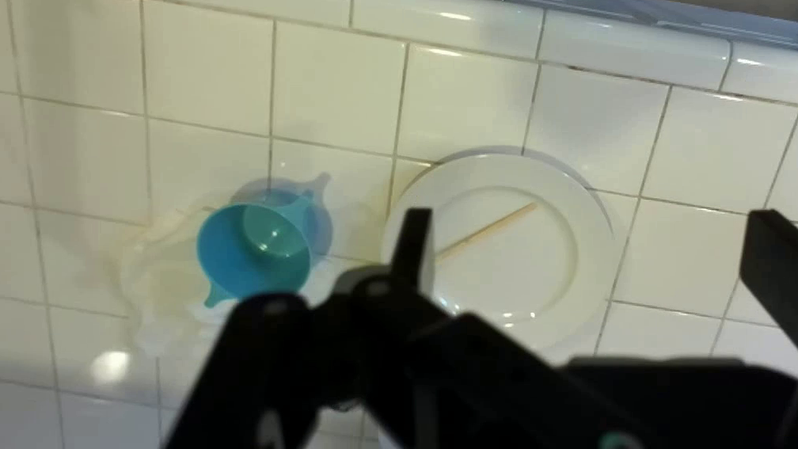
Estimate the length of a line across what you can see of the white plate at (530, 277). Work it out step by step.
True size ≈ 20.6 cm
Opposite edges: (403, 196), (609, 287)
Size in the image = sqrt((609 - 403)^2 + (287 - 196)^2) = 225 px
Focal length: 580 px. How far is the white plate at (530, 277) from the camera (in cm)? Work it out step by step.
Depth = focal length * true size / size in the image = 580 * 20.6 / 225 = 53.1 cm
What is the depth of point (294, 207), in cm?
47.8
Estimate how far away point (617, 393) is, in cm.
8.9
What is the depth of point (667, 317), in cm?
56.5
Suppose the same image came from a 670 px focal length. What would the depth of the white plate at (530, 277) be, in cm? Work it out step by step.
Depth = focal length * true size / size in the image = 670 * 20.6 / 225 = 61.3 cm
